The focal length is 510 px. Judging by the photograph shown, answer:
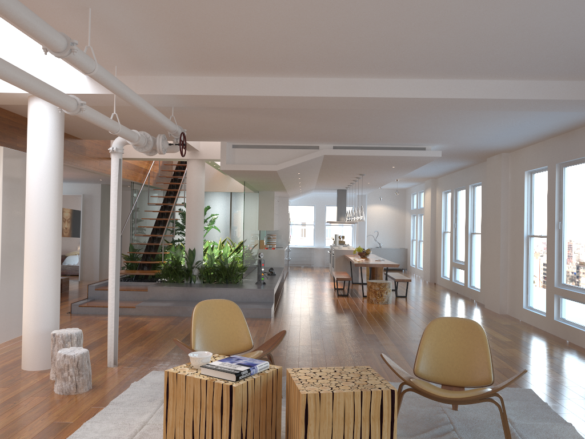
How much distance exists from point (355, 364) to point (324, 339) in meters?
1.16

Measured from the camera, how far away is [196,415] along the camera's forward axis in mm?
2977

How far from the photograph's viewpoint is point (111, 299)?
4.97 m

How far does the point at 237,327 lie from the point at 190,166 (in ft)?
16.7

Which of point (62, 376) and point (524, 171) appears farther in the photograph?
point (524, 171)

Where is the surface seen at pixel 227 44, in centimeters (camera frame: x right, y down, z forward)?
(-50, -134, 388)

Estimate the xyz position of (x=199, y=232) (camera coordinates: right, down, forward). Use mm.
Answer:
(-1660, 240, 9057)

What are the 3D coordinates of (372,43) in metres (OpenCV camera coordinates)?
(0.60, -1.32, 3.80)

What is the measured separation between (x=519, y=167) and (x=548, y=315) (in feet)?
7.88

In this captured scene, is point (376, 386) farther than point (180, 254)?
No

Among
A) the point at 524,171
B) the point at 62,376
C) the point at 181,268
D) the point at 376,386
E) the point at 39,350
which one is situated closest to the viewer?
the point at 376,386

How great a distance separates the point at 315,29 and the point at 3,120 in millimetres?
4175

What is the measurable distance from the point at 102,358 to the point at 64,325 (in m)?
2.00

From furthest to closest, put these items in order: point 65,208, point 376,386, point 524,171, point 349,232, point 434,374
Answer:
point 349,232, point 65,208, point 524,171, point 434,374, point 376,386

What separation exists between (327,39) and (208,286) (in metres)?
5.63

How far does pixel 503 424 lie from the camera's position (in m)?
3.19

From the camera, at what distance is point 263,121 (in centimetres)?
628

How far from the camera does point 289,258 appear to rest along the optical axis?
52.4ft

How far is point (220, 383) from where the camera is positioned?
2887mm

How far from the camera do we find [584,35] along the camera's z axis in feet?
11.7

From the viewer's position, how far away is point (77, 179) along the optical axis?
1105 cm

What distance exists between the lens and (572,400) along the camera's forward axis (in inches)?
168

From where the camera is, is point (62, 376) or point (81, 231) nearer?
point (62, 376)
